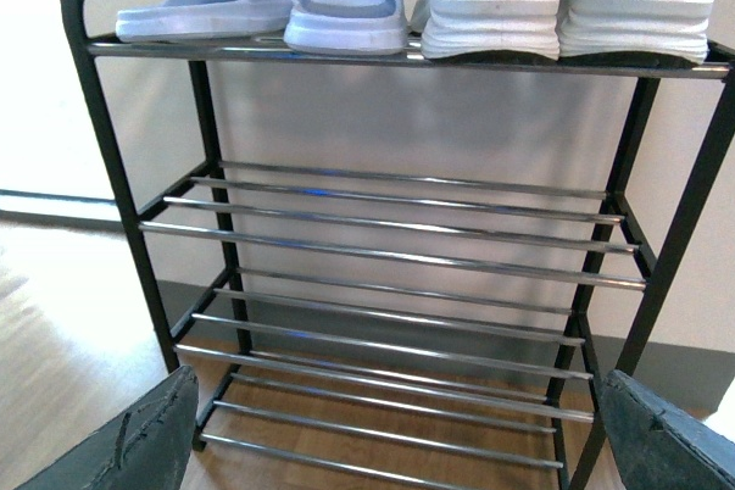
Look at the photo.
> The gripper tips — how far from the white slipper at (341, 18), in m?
0.321 meters
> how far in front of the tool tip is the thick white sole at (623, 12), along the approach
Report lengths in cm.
25.8 centimeters
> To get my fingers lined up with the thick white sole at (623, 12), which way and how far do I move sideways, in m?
Right by 0.152 meters
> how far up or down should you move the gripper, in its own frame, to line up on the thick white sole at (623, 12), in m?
Up by 0.061 meters
